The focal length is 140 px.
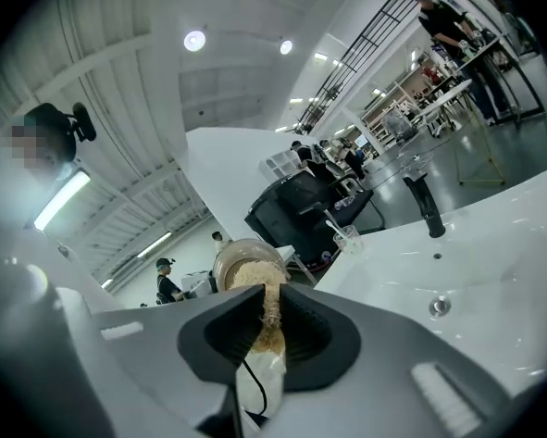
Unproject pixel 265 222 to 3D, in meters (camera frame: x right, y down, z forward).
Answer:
(-0.105, 0.046, 1.750)

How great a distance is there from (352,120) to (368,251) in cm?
609.0

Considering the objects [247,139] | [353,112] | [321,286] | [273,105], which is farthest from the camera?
[273,105]

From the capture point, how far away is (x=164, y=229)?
3361 mm

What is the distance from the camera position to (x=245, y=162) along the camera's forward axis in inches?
118.73

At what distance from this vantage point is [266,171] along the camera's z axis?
308.9 cm

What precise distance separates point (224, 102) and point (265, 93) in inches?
83.40

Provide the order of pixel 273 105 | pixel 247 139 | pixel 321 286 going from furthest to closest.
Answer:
pixel 273 105, pixel 247 139, pixel 321 286

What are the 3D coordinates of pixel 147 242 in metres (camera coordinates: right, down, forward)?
(-3.588, 0.679, 3.178)

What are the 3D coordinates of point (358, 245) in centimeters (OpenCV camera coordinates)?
(30.4, 9.7, 45.4)

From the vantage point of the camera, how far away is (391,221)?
1.23 metres

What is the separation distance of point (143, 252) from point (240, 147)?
404.6 cm

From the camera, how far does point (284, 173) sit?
122.42 inches

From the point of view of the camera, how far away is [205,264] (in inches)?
152.94

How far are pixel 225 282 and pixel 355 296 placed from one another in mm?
348

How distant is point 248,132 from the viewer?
130.91 inches

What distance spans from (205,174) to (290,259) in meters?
1.63

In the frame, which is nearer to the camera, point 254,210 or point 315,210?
point 315,210

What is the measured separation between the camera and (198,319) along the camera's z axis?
0.187 feet

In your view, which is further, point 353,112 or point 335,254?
point 353,112

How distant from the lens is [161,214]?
10.360 feet

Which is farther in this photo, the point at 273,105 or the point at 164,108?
the point at 273,105

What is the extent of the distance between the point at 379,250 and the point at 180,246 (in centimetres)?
475.3
